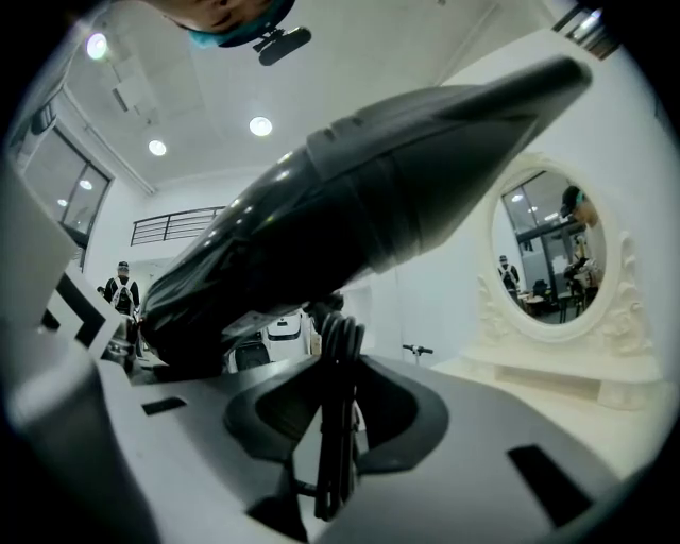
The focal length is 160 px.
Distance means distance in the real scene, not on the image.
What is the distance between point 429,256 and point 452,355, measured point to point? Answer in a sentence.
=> The distance is about 58.8 cm.
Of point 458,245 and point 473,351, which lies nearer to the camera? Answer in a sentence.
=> Pretty sure it's point 473,351.
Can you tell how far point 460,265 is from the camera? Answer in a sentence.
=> I'd estimate 69.4 cm.
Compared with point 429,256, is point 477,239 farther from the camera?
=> No
